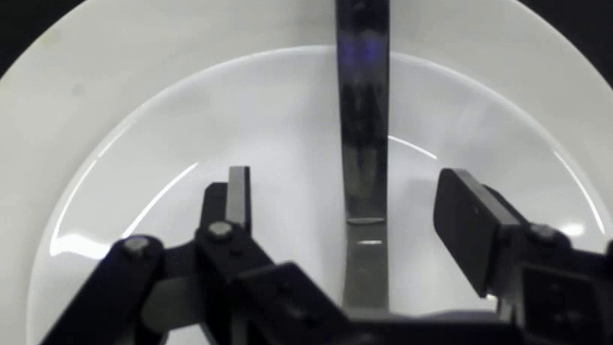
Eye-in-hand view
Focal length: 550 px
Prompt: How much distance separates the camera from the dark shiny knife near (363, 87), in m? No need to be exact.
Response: 0.16 metres

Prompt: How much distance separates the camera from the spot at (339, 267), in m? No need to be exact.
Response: 0.19 metres

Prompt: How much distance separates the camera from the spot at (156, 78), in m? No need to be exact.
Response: 0.17 metres

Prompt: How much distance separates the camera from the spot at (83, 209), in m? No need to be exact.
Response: 0.18 metres

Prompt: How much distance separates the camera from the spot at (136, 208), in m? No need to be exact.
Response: 0.18 metres

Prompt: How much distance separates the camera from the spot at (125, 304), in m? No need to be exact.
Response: 0.10 metres

